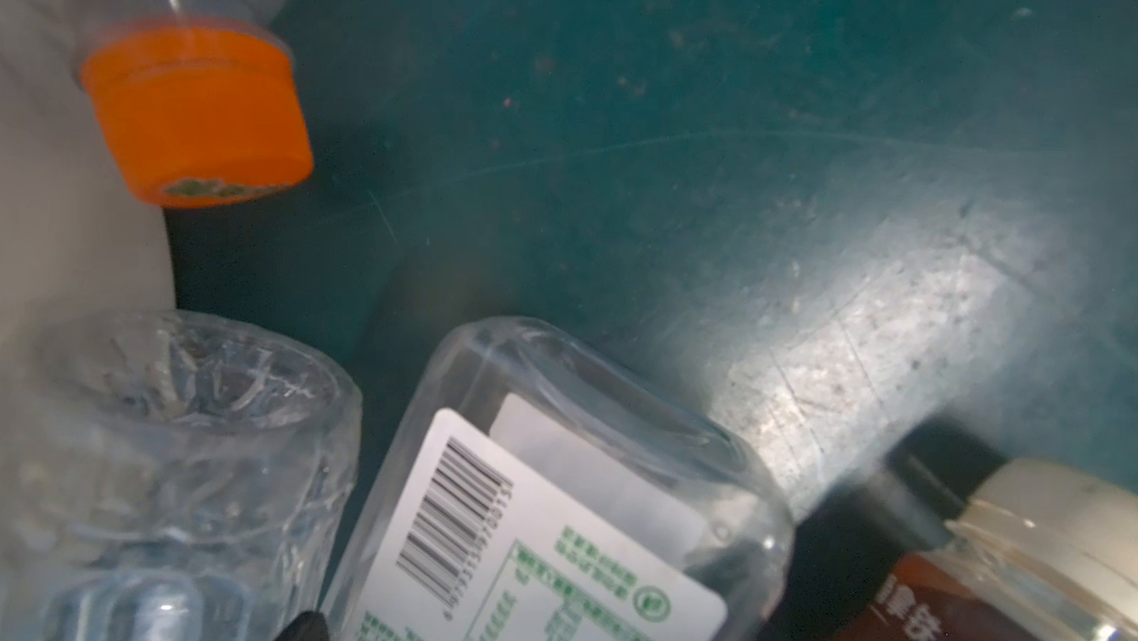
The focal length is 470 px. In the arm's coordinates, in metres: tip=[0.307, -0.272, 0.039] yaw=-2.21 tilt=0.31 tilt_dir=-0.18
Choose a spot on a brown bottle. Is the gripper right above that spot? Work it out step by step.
Brown bottle: at (991, 627)
Where the gripper would land: (507, 628)
Offset right in the image ≈ 0.091 m
Offset up in the image ≈ 0.003 m
Image right, in the arm's axes = (cos(yaw), sin(yaw)) = (cos(-2.21), sin(-2.21)) = (-0.597, -0.803)
Image up, in the arm's axes = (-sin(yaw), cos(yaw)) = (0.803, -0.597)
Move = offset right × image right + offset up × image up = 0.091 × (-0.597, -0.803) + 0.003 × (0.803, -0.597) = (-0.052, -0.075) m
New position = tip + move = (0.307, -0.272) + (-0.052, -0.075) = (0.255, -0.347) m
Length of the move = √((-0.052)² + (-0.075)²) = 0.091 m
Lined up (within 0.02 m)? 0.091 ≥ 0.02, so no
